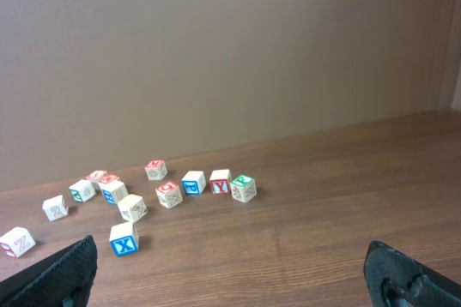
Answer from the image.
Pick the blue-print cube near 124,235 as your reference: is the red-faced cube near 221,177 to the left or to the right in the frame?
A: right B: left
A: right
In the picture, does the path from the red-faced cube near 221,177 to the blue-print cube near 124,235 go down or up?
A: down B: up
A: down
